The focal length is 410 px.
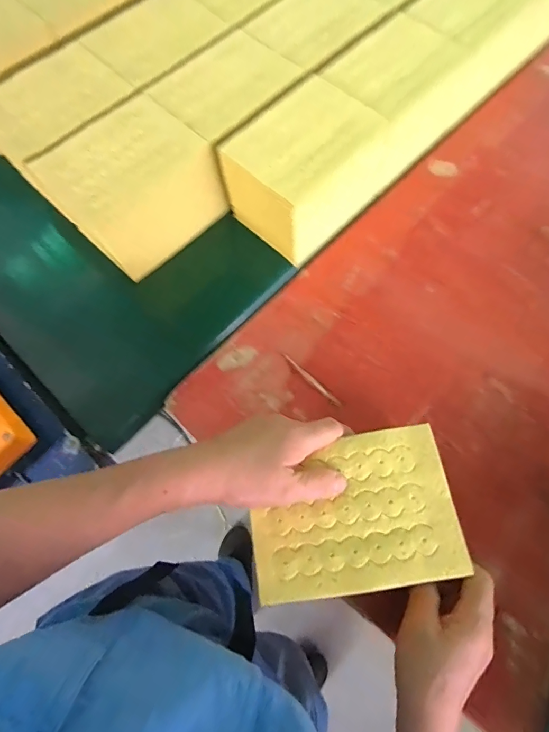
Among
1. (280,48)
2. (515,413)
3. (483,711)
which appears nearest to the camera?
(483,711)

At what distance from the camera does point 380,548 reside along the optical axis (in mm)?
315

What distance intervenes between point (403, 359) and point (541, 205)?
30.5 centimetres

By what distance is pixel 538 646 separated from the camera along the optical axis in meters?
0.385

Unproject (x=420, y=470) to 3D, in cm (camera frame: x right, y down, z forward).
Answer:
(12.0, 8.6, 33.4)

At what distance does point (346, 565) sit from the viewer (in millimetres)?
312

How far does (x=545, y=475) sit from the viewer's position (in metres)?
0.437

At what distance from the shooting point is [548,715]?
359 millimetres

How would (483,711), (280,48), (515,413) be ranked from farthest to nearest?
(280,48) → (515,413) → (483,711)

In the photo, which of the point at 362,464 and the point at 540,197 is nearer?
the point at 362,464

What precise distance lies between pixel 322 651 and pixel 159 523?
0.569 metres

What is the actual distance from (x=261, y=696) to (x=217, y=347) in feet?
1.138

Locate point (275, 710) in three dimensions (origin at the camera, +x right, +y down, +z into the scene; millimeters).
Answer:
(1, 206, 249)

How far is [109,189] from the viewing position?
44.3 cm

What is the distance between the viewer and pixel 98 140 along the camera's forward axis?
46.1cm

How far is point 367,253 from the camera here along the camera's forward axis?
538 millimetres

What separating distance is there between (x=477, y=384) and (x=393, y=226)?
238 mm

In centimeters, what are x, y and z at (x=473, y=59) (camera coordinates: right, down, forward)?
(25.4, -39.1, 50.8)

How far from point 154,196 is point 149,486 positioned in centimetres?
33.5

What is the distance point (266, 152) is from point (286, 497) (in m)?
0.359

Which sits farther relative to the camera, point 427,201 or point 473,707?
point 427,201

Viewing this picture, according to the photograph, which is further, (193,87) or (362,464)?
(193,87)

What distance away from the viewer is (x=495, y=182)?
564 mm
